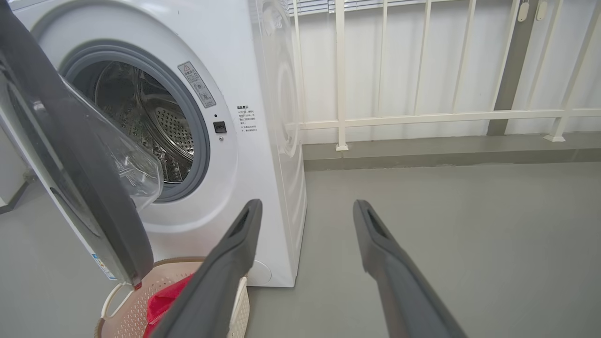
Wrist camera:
Let me know the depth of the point at <234, 20>.
Answer:
33.7 cm.
What's the depth of the point at <115, 316> in this frame?
Answer:
49.0 cm.
So how far away from us is the point at <558, 180> in this picture?
Answer:
96.5 cm.
Going by depth from the camera, is the point at <54, 215> the nearer one relative to the point at <468, 287>?
Answer:
No.
is the point at <386, 213> nearer to camera compared to the point at <395, 24>
Answer:
Yes.
what's the real distance the point at <234, 20> to the point at <54, 215>
Answer:
153.7 cm.
